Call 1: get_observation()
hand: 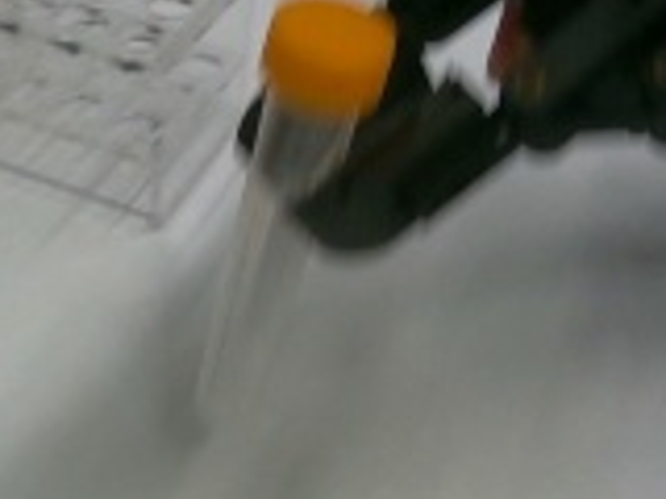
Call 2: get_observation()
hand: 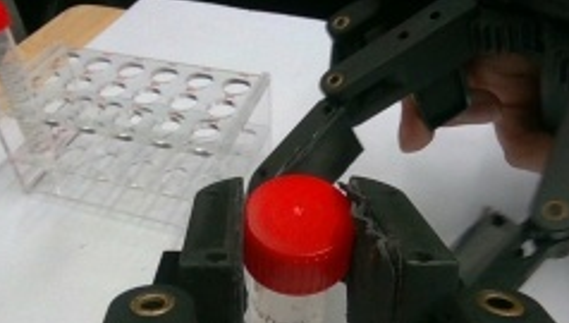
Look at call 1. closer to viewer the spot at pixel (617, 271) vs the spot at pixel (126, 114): the spot at pixel (126, 114)
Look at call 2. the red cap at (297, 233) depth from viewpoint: 3.3 inches
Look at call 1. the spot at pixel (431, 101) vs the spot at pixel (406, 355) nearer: the spot at pixel (431, 101)
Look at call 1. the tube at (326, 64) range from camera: 5.6 inches
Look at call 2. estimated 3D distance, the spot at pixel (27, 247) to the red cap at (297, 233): 11.0 inches
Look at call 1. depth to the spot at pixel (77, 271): 12.2 inches
